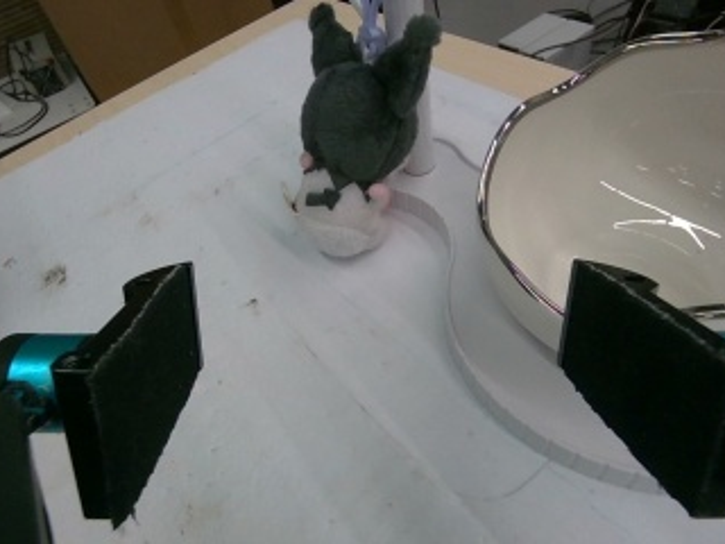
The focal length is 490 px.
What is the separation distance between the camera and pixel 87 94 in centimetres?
181.1

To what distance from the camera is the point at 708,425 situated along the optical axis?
0.070 m

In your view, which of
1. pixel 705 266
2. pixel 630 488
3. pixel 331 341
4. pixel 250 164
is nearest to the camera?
pixel 630 488

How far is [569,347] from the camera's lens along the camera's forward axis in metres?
0.103

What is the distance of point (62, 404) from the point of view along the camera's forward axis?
2.50 inches

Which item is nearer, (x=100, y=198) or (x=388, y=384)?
(x=388, y=384)

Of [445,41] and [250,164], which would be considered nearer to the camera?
[250,164]

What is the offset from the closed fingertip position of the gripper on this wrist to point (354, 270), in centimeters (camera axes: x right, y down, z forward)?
(-0.6, -0.7, 17.5)

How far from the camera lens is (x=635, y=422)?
0.277ft

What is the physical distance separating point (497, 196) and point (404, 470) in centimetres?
12.4

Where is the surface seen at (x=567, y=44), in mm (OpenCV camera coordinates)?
(528, -592, 1309)

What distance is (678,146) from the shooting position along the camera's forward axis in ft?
0.711

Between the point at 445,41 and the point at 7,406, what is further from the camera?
the point at 445,41

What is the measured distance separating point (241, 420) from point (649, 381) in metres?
0.196

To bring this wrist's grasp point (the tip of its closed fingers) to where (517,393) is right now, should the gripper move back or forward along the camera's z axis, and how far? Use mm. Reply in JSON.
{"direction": "forward", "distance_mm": 100}

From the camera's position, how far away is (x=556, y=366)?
8.54 inches

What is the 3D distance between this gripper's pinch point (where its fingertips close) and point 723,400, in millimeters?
66

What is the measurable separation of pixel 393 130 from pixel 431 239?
7.7 cm

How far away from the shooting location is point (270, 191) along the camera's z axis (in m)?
0.348

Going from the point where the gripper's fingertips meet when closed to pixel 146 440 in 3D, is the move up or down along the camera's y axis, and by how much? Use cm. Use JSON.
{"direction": "down", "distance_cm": 2.1}

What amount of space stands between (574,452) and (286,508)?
119 millimetres

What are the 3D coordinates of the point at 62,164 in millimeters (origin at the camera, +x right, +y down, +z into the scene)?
(-270, -97, 423)

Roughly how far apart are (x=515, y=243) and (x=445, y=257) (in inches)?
2.36

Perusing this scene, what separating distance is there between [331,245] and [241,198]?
0.108m

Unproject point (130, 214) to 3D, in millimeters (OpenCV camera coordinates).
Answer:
(-175, -44, 359)

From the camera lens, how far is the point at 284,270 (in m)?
0.297

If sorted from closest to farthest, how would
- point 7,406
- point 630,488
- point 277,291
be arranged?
point 7,406 < point 630,488 < point 277,291
